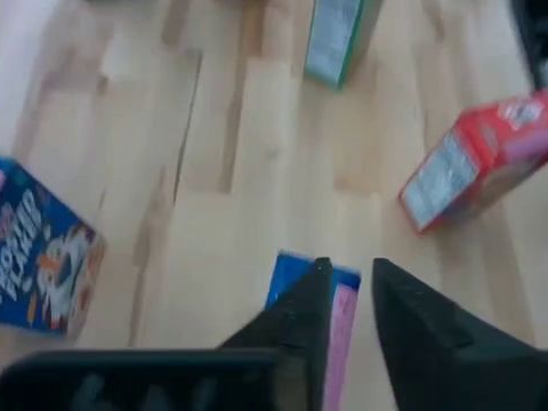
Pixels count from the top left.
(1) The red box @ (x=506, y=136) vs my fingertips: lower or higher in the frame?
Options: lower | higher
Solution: higher
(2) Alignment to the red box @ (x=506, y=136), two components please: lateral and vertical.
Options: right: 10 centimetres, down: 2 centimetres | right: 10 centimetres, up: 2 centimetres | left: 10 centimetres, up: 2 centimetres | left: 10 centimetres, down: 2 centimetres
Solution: right: 10 centimetres, up: 2 centimetres
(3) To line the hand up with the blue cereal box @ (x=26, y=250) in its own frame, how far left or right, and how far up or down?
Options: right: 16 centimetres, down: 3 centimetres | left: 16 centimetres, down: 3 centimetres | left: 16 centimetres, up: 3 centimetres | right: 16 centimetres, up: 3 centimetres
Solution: left: 16 centimetres, down: 3 centimetres
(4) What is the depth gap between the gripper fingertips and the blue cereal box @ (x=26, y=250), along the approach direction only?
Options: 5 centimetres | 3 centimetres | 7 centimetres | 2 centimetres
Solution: 7 centimetres
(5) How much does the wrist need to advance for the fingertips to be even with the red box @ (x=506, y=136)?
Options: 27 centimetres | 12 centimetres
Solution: 12 centimetres
